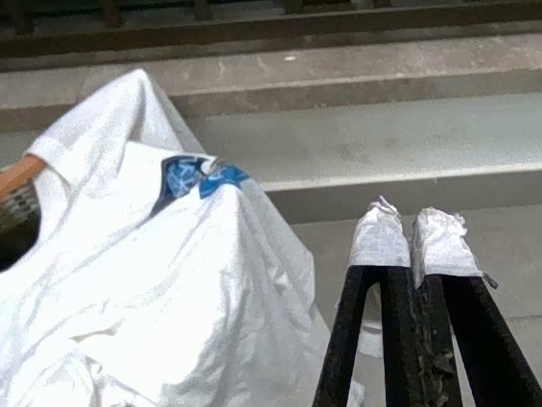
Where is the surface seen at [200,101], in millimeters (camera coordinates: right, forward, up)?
(-93, 893, 140)

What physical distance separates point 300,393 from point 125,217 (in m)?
0.241

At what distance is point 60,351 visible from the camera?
19.38 inches

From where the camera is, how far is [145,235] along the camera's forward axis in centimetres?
54.3

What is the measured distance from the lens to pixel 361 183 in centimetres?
99.4

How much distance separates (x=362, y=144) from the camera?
96.4 cm

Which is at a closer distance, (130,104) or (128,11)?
(130,104)

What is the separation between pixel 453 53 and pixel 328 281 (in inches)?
15.19

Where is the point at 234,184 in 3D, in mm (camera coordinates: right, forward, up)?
(-27, 509, 15)

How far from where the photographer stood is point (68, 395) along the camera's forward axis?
18.49 inches

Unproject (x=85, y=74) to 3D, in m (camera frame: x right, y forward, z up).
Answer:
(-0.259, 0.944, 0.182)

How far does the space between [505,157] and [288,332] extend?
57.6 cm

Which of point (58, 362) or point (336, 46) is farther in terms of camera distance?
point (336, 46)

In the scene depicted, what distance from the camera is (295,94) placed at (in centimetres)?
87.9

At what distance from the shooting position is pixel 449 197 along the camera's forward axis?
1.004m

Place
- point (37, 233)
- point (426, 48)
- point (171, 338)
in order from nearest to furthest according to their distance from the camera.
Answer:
1. point (171, 338)
2. point (37, 233)
3. point (426, 48)

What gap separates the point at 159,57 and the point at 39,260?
43.8 cm

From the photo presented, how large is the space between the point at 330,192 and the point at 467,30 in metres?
0.322

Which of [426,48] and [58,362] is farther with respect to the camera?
[426,48]

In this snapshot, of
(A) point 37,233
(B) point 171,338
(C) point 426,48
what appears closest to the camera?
(B) point 171,338

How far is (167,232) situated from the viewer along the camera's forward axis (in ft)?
1.744

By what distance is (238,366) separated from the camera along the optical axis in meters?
0.514
